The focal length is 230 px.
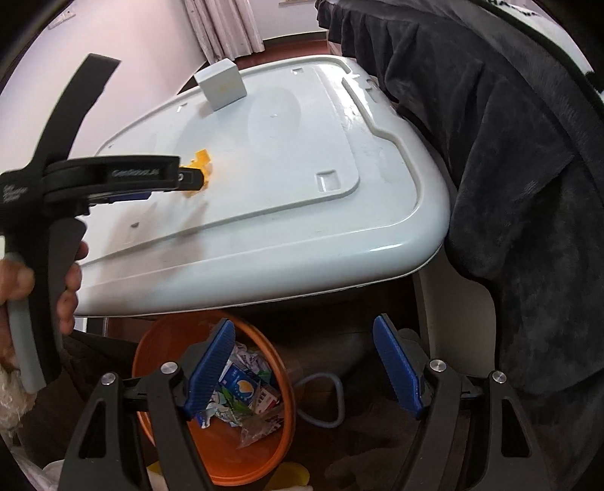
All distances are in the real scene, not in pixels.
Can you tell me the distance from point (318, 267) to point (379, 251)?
4.6cm

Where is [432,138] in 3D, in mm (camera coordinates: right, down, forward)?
(154, -148, 219)

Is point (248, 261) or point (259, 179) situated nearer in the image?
point (248, 261)

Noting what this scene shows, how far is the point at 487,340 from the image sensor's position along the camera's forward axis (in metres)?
0.169

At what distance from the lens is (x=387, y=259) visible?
16.1cm

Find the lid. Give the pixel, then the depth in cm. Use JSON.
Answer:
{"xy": [302, 189], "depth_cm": 19.6}

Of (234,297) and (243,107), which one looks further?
(243,107)

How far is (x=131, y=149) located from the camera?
309mm

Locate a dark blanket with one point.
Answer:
(510, 189)

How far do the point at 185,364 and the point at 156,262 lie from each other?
161mm

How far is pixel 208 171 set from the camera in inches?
9.02

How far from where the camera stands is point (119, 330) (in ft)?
2.001

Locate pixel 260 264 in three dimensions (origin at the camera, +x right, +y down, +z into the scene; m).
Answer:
(-0.033, 0.003, 0.171)

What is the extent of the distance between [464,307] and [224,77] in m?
0.440

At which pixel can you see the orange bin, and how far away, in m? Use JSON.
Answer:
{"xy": [159, 340], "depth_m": 0.273}

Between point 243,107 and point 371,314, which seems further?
point 371,314

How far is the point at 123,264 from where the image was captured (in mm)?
201

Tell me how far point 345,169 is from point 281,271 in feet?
0.366

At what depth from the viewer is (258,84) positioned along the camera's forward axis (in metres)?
0.305

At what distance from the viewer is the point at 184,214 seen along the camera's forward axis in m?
0.209
